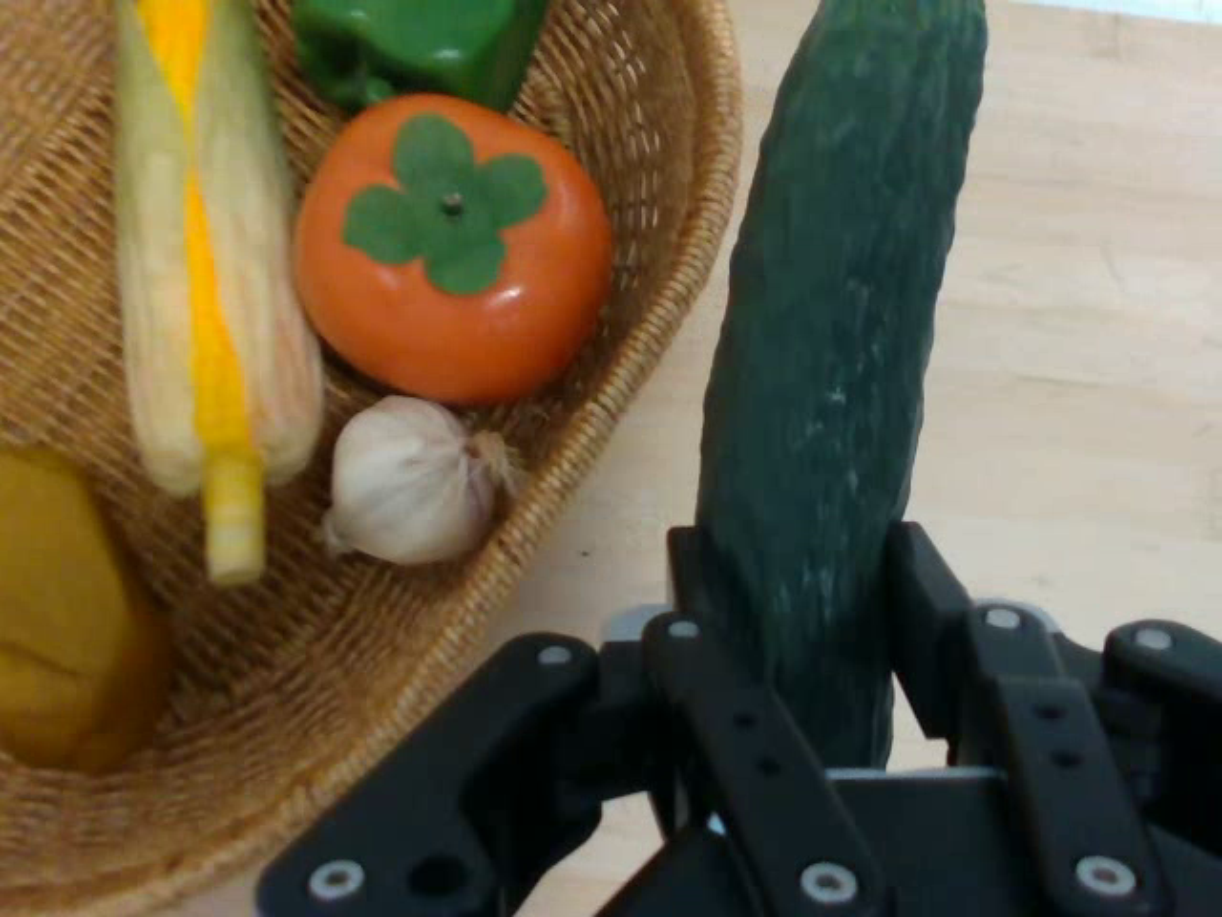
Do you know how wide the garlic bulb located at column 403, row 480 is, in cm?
4.5 cm

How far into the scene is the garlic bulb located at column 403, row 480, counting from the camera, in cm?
31.1 cm

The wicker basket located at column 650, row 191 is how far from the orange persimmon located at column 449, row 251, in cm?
8.7 cm

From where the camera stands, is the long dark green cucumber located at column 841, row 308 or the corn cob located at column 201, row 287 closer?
the long dark green cucumber

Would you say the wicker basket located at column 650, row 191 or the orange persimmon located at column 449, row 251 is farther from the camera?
the wicker basket

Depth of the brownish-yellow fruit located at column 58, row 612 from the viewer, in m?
0.309 m

